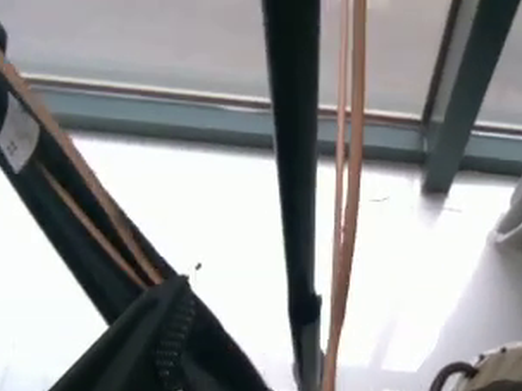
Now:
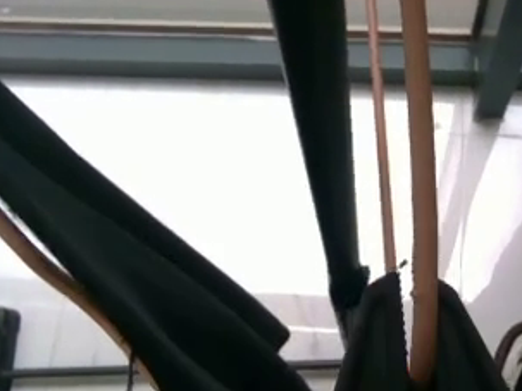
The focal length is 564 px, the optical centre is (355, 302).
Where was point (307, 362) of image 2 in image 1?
out of view
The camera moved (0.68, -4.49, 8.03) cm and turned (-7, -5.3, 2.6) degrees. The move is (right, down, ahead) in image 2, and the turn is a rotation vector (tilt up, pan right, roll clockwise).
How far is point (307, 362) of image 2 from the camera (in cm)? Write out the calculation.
Match in image 1: out of view, so can't triangulate
Estimated depth ≈ 126.6 cm
